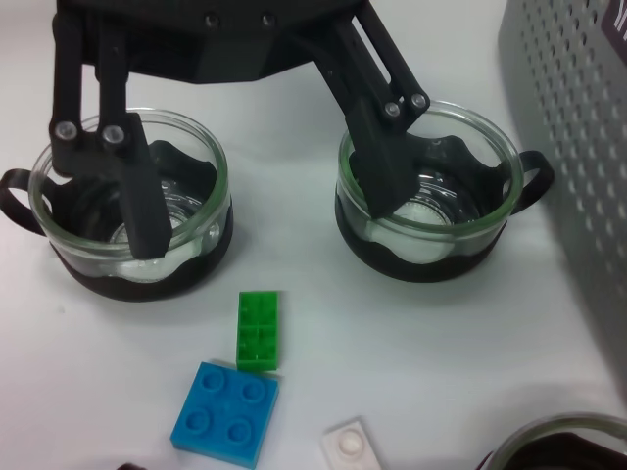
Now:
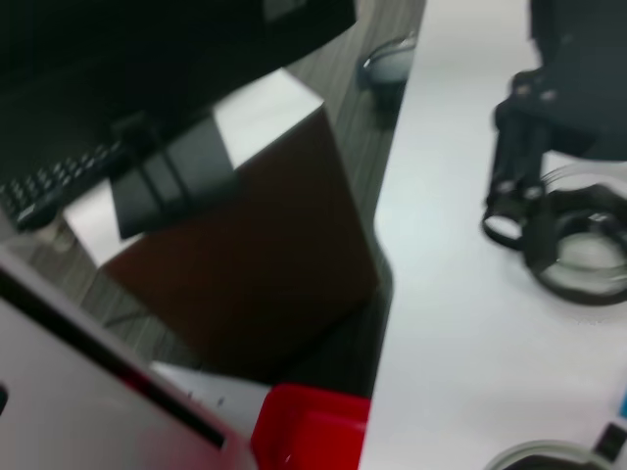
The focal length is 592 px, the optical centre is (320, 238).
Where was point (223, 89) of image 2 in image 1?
out of view
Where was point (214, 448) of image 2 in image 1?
out of view
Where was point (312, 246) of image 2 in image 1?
out of view
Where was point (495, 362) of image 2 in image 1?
[4, 408]
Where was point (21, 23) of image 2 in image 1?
out of view
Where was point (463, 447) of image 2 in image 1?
out of view
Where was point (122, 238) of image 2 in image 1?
out of view
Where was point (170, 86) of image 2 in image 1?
out of view
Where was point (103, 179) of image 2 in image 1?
out of view
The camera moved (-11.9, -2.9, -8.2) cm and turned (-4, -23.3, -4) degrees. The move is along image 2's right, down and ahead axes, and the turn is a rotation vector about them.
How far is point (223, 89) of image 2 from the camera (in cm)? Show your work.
Match in image 1: out of view, so can't triangulate
Depth by eye ≈ 69.6 cm
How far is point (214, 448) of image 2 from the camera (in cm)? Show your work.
Match in image 1: out of view, so can't triangulate
Depth by eye ≈ 68.7 cm
